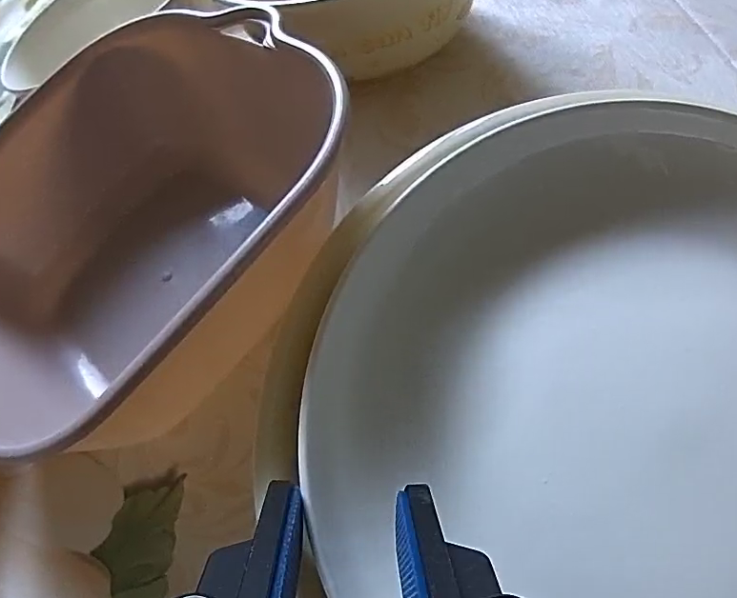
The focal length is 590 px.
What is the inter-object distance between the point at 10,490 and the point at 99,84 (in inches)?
6.27

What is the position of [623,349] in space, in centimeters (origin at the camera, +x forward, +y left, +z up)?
(13.8, -6.4, -1.2)

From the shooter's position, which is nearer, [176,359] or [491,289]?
[176,359]

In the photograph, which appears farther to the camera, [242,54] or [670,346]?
[242,54]

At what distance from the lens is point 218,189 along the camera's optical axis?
0.222 meters

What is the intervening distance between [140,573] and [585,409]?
138 millimetres

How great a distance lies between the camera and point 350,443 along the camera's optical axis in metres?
0.126

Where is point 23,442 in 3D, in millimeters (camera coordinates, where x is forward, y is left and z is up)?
(125, 86, -34)

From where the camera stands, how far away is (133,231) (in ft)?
0.737

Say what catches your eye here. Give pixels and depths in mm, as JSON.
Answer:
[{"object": "small cream bowl", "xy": [103, 9], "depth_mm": 270}, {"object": "pink rectangular dish", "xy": [132, 247], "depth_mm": 221}]

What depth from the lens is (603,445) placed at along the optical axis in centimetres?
13.0

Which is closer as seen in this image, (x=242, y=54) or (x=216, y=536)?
(x=216, y=536)

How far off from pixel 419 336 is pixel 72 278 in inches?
6.14

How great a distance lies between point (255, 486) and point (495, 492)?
0.055 metres

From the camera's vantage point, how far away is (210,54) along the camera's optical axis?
0.191m

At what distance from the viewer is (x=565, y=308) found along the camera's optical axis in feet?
0.478

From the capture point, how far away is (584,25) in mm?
227

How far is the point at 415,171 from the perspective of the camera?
0.151m
